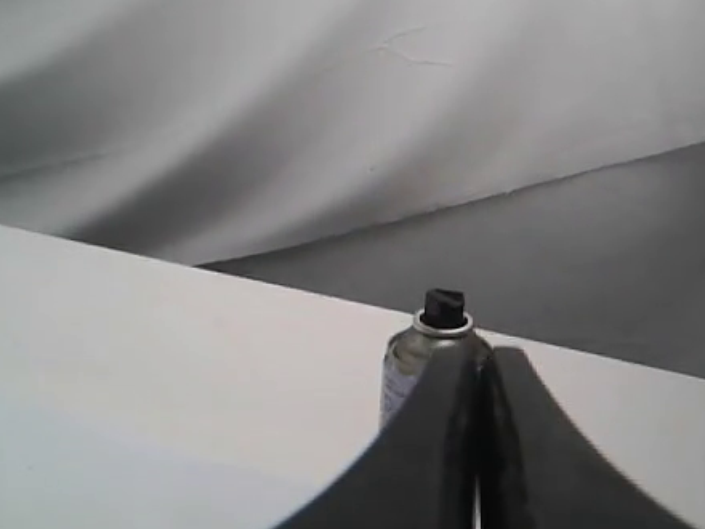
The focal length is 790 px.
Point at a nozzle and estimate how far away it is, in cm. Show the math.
Pixel: (443, 305)
Opposite edges: (423, 309), (463, 309)
Size in pixels = 463 - 423 = 40 px
Physical size: about 2.2 cm
Distance = focal length * physical size / size in pixels = 790 * 2.2 / 40 = 43.5 cm
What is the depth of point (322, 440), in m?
0.56
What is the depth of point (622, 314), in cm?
101.8
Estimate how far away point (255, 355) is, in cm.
67.1
